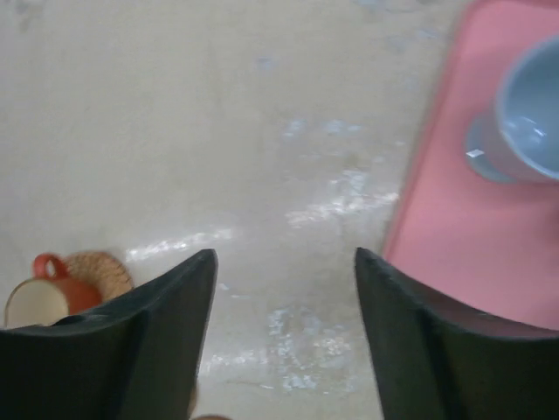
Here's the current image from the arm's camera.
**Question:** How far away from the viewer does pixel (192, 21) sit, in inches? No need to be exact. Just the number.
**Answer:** 13

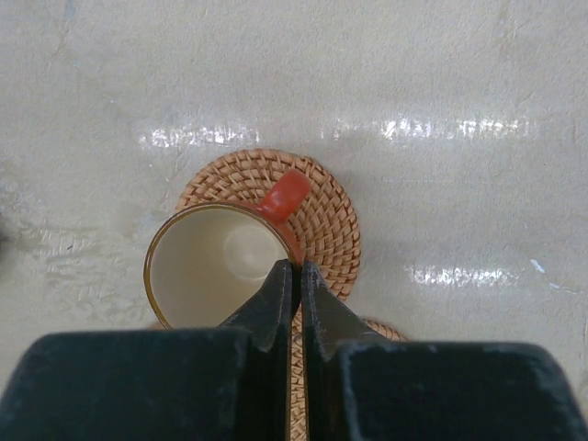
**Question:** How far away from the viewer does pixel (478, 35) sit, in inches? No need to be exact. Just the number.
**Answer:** 7

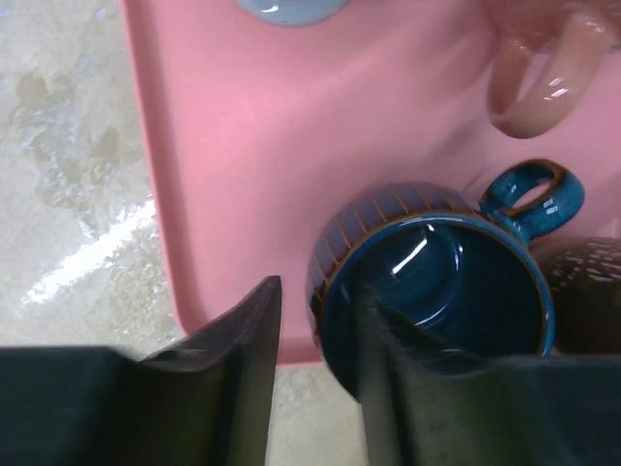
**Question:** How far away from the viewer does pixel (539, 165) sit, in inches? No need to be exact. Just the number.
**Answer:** 6

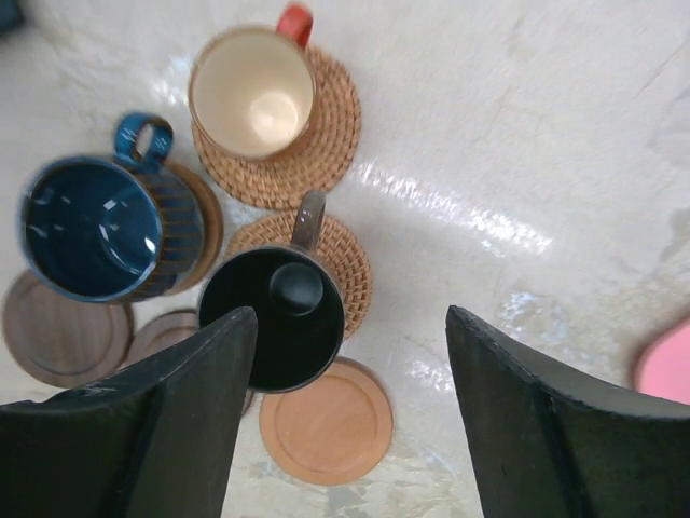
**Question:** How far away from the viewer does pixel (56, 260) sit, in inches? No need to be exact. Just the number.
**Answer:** 9

